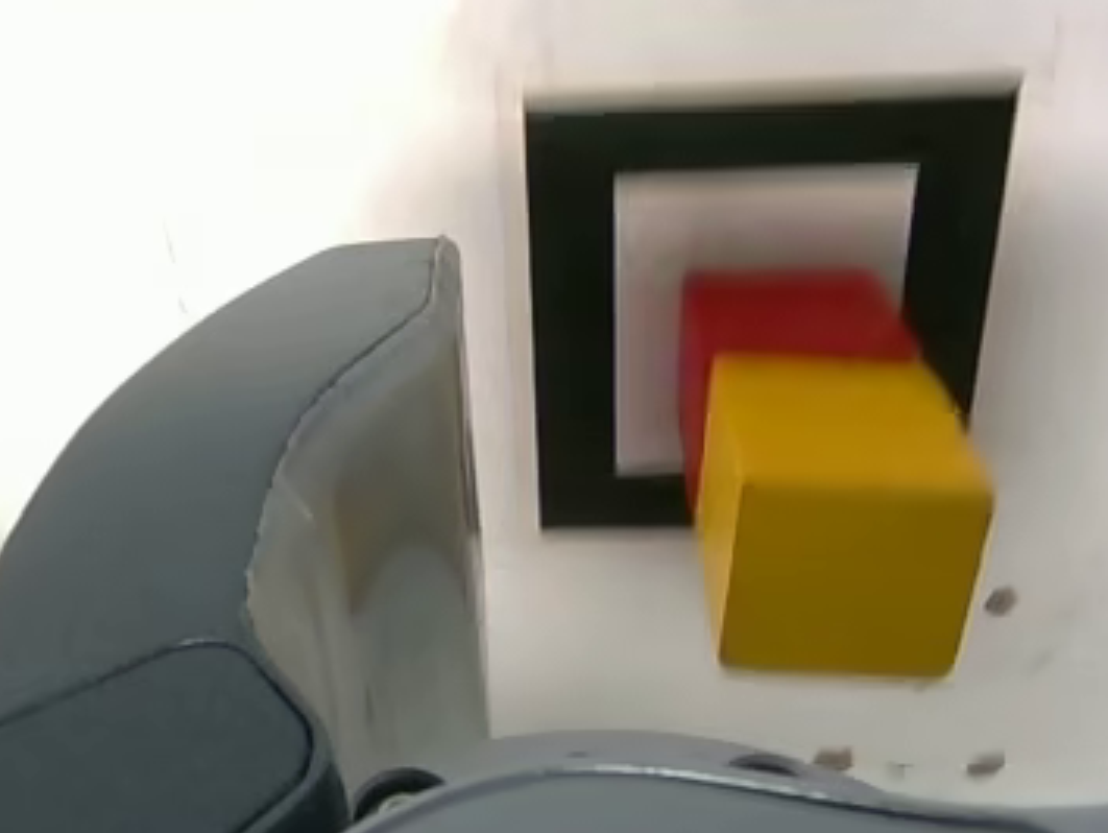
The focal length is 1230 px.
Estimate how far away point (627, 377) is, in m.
0.275
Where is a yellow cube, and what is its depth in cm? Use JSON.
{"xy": [846, 496], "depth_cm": 19.4}
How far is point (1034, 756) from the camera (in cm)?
31.9
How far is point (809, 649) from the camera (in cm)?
20.8
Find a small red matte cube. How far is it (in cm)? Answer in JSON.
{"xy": [790, 314], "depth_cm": 24.5}
